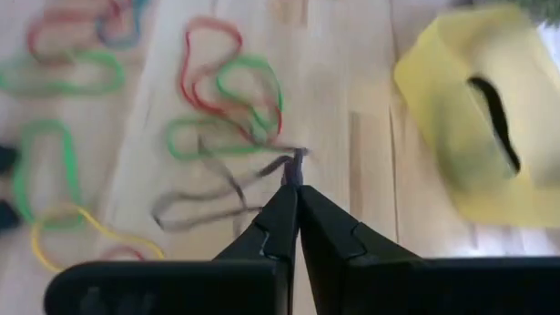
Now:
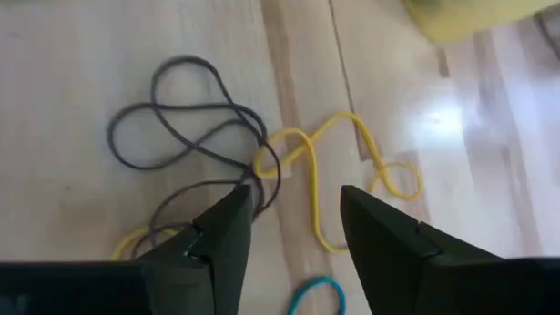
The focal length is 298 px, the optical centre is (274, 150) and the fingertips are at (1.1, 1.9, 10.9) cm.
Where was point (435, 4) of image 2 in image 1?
[466, 192]
